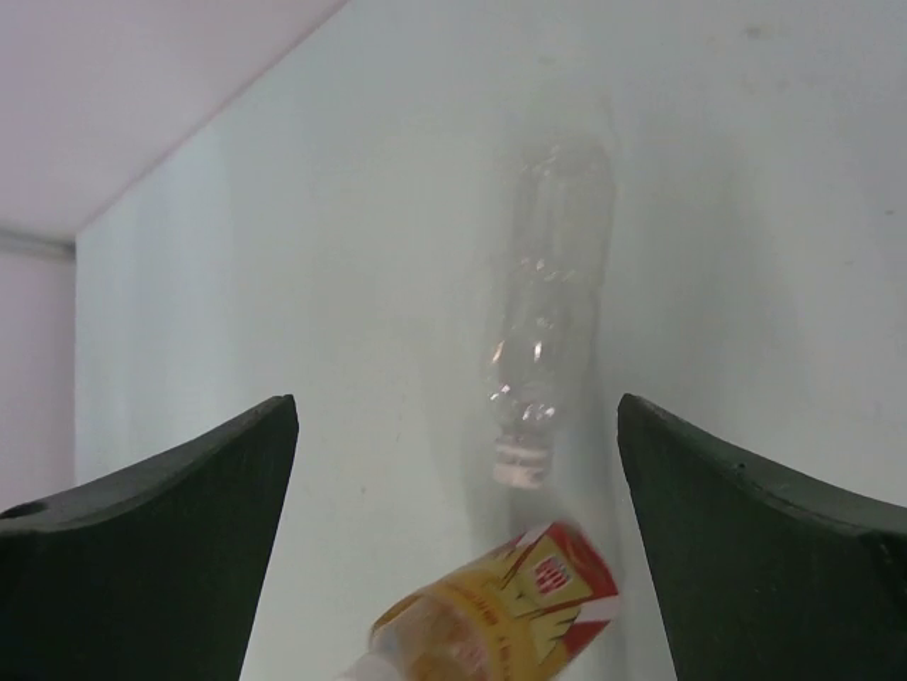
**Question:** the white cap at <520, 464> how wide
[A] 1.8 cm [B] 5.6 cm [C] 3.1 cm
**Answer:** [C]

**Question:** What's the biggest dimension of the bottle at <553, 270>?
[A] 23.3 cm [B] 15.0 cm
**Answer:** [A]

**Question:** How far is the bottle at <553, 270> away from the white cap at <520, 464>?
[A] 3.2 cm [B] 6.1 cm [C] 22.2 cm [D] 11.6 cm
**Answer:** [D]

